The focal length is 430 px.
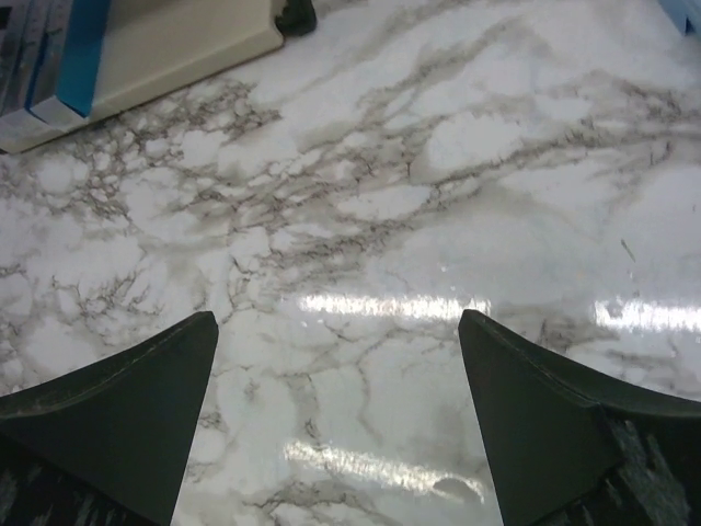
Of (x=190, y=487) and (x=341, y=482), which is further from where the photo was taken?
(x=190, y=487)

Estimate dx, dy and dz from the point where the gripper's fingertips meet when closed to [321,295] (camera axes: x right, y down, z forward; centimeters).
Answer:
(-1.8, 0.3, 17.6)

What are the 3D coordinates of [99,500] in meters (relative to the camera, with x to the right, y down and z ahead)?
(-0.049, 0.045, 0.082)

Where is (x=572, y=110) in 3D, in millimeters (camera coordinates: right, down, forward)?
(139, -99, 271)

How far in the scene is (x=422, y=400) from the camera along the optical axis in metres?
0.27

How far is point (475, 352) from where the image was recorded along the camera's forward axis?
130 millimetres

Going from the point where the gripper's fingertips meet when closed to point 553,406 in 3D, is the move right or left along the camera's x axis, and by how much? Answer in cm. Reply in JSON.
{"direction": "right", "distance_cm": 4.3}

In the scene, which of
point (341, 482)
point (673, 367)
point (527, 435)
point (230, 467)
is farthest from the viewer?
point (230, 467)

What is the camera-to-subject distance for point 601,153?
0.845 ft

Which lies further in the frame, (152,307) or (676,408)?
(152,307)

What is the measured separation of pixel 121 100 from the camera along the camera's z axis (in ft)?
1.56

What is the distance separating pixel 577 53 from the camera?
278 millimetres

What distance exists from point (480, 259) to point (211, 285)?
9.08 inches

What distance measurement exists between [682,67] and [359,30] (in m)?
0.24

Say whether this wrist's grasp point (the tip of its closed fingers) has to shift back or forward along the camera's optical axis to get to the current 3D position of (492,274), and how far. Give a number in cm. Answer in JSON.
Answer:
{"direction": "forward", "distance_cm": 12.2}

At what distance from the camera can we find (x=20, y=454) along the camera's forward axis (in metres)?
0.06

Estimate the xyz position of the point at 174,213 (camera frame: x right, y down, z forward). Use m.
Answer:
(-0.176, -0.051, 0.422)

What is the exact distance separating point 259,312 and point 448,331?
15.5cm

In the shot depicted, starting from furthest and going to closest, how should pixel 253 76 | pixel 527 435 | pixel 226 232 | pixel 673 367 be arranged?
pixel 253 76 > pixel 226 232 > pixel 673 367 > pixel 527 435

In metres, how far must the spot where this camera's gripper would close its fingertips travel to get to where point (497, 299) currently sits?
0.15

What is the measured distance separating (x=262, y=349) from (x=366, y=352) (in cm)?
9.1

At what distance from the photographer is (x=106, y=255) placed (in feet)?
1.50

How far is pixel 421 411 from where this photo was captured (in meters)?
0.27

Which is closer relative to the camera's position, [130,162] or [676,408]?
[676,408]

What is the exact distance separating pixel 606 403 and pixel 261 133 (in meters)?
0.38

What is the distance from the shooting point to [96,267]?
0.46 metres

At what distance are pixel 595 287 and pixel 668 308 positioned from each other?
0.118 feet
